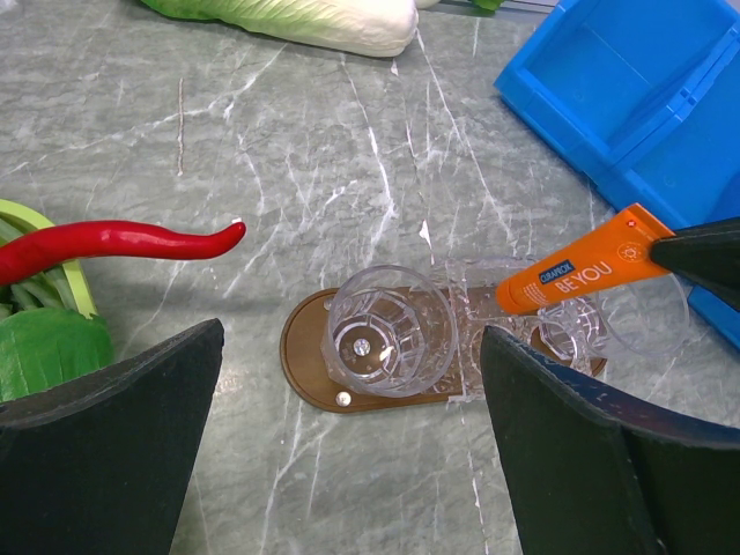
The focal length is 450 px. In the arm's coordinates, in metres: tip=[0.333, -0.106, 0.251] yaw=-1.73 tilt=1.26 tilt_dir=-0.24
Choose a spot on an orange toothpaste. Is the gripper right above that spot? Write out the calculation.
Orange toothpaste: pixel (609, 257)
Going straight down, the gripper lands at: (286, 403)
Error right in the picture: about 0.153 m
Error up in the picture: about 0.066 m
Picture right, in the arm's axes = (cos(yaw), sin(yaw)) = (cos(-1.73), sin(-1.73)) = (-0.159, -0.987)
Picture up, in the arm's axes = (-sin(yaw), cos(yaw)) = (0.987, -0.159)
Move = error right * picture right + error up * picture up = 0.153 * (-0.159, -0.987) + 0.066 * (0.987, -0.159) = (0.041, -0.162) m
Target = tip + move = (0.333, -0.106) + (0.041, -0.162) = (0.374, -0.268) m
Length of the move = sqrt(0.041^2 + (-0.162)^2) = 0.167 m
Lined up (within 0.02 m)? 0.167 >= 0.02, so no
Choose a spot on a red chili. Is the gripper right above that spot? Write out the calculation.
Red chili: pixel (47, 248)
Going straight down, the gripper lands at: (286, 403)
Error right in the picture: about -0.153 m
Error up in the picture: about 0.072 m
Picture right, in the arm's axes = (cos(yaw), sin(yaw)) = (cos(-1.73), sin(-1.73)) = (-0.159, -0.987)
Picture up, in the arm's axes = (-sin(yaw), cos(yaw)) = (0.987, -0.159)
Move = error right * picture right + error up * picture up = -0.153 * (-0.159, -0.987) + 0.072 * (0.987, -0.159) = (0.095, 0.140) m
Target = tip + move = (0.333, -0.106) + (0.095, 0.140) = (0.428, 0.034) m
Length of the move = sqrt(0.095^2 + 0.140^2) = 0.169 m
Lined up (within 0.02 m)? 0.169 >= 0.02, so no
